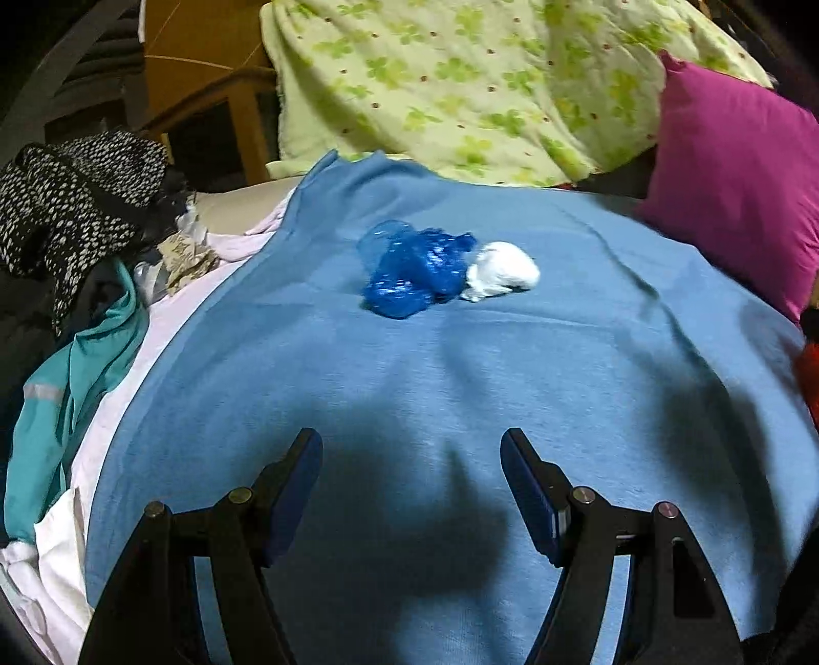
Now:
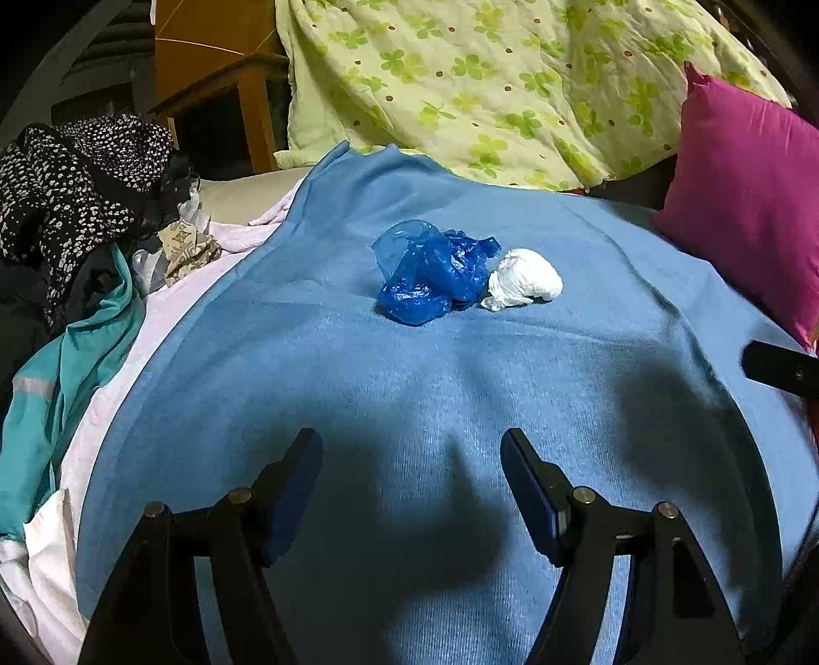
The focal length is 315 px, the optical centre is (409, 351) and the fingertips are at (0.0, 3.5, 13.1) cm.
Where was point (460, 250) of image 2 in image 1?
[438, 246]
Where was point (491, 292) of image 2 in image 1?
[469, 284]
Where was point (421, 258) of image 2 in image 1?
[401, 255]
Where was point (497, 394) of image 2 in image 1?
[479, 379]
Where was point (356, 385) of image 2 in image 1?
[347, 377]
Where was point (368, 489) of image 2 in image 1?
[366, 486]
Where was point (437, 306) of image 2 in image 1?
[419, 299]
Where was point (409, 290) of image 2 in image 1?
[392, 285]
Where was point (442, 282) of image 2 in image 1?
[422, 276]
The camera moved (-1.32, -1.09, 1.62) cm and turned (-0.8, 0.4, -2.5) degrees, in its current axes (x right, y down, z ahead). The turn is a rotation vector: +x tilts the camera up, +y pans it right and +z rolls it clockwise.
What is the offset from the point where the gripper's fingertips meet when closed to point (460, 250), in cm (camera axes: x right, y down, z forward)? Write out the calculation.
In image 1: (438, 246)
Lens distortion: too large to triangulate
Depth: about 23.7 cm
Right of the camera: about 4.1 cm
Down from the camera: about -8.0 cm
From the fingertips = (right, down, depth) - fingertips = (4.1, -8.0, 23.7) - (0.0, 3.5, 13.1) = (4.1, -11.5, 10.6) cm
Would closing now pinch that exact spot? no
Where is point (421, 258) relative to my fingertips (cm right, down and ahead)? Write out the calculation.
In image 1: (401, 255)
Lens distortion: small
With the camera's turn undone = (401, 255) rotated by (0.8, -0.4, 2.5) degrees = (403, 250)
Shift in x = 403 - 421 = -18 px
Pixels from centre = 403 - 409 = -6 px
Depth = (focal length * move right - pixels from centre * move ahead) / shift = (315 * (-1.32) - (-6) * 1.62) / (-18) = (-415.8 - (-9.72)) / (-18) = -406.08 / (-18) = 22.6 cm
Right of the camera: about 0.9 cm
Down from the camera: about -6.9 cm
From the fingertips = (right, down, depth) - fingertips = (0.9, -6.9, 22.6) - (0.0, 3.5, 13.1) = (0.9, -10.4, 9.5) cm
Would closing now pinch that exact spot? no
